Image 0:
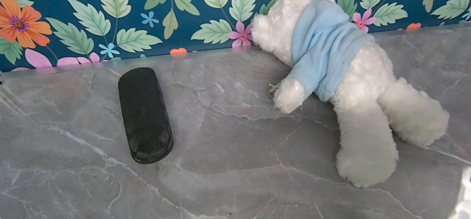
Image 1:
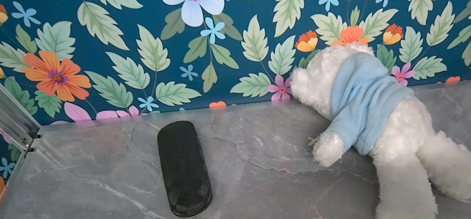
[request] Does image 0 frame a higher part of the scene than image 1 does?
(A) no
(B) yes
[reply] A
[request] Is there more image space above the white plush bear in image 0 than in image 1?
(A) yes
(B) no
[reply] B
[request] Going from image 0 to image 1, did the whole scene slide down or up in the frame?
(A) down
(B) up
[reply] A
